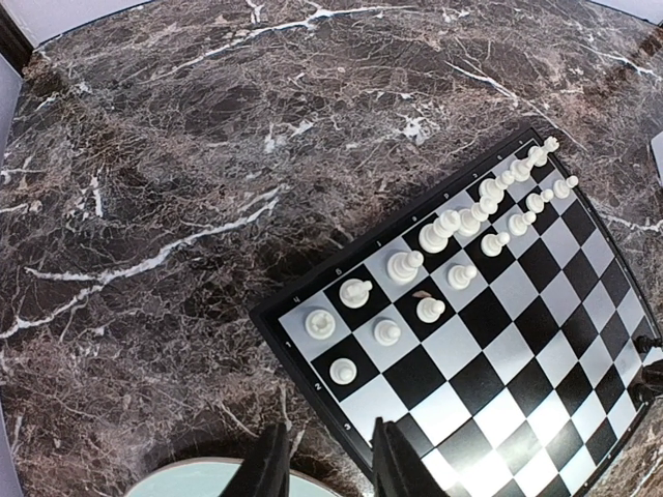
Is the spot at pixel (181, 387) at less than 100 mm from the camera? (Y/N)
N
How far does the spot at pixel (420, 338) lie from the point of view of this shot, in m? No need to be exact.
0.22 m
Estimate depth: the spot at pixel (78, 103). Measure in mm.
271 mm
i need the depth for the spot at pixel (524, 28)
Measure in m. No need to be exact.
0.32 m
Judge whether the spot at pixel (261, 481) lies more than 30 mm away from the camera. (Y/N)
Y
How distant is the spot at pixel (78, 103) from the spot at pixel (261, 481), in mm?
363 mm
